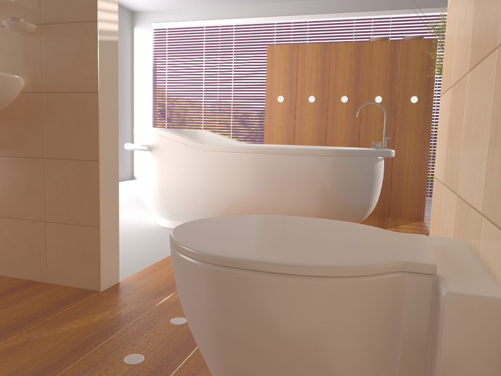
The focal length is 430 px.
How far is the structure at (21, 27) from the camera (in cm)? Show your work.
Opposite edges: (3, 24), (36, 26)
Physical span ~ 12.8 cm
Apparent span = sqrt((36 - 3)**2 + (26 - 24)**2) = 33 px
Depth = focal length * physical span / apparent span = 430 * 12.8 / 33 = 166.8 cm
